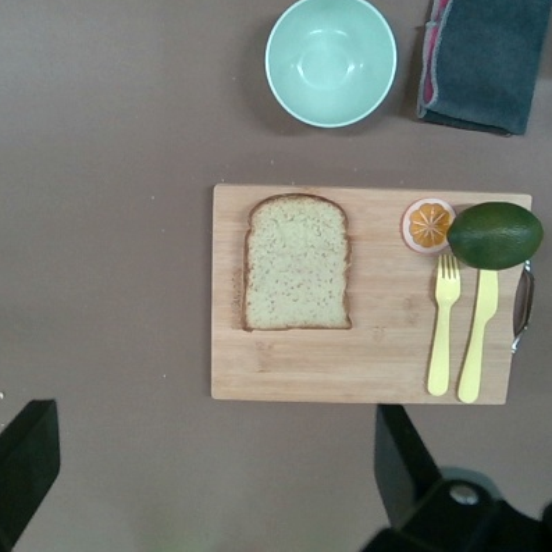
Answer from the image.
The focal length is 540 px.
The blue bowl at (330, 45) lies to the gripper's right.
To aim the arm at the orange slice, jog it 18.7 cm right and 1.1 cm up.
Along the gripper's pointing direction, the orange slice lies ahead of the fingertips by 39.1 cm.
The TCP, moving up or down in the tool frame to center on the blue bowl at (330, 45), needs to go 18.8 cm up.
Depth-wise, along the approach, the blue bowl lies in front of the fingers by 38.3 cm.
